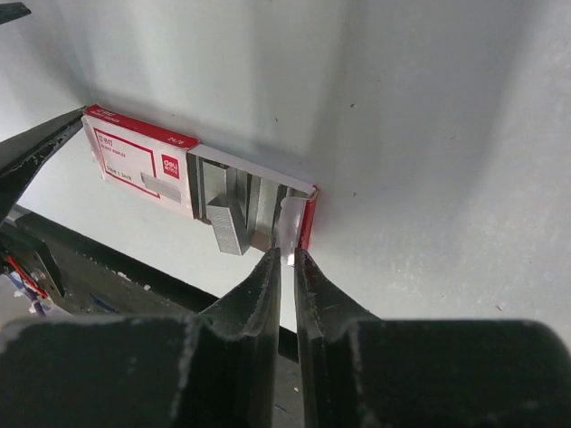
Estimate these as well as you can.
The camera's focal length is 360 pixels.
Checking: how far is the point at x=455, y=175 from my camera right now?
Depth: 0.106 metres.

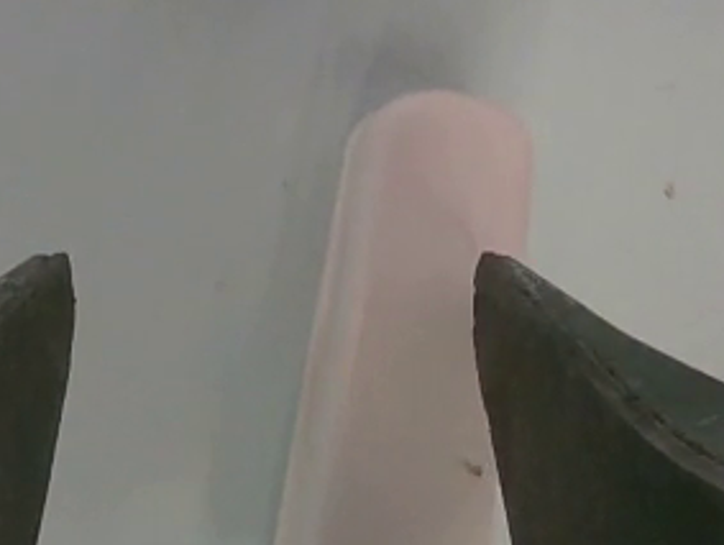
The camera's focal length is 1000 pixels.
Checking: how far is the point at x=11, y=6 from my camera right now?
Depth: 0.185 metres.

